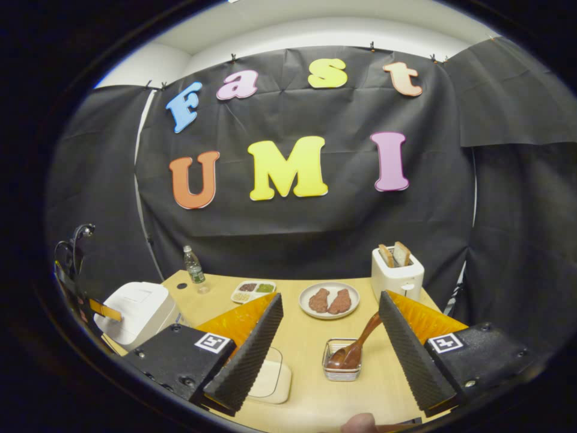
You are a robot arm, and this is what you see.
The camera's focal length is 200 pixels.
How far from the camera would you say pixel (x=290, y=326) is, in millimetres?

Around 474 millimetres

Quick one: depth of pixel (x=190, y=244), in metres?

Around 0.93 metres

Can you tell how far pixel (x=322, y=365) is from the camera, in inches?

Around 12 inches

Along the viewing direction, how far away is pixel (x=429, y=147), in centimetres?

Around 67 centimetres

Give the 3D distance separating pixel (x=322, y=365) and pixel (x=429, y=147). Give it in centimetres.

Around 102 centimetres

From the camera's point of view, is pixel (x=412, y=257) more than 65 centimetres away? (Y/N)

N

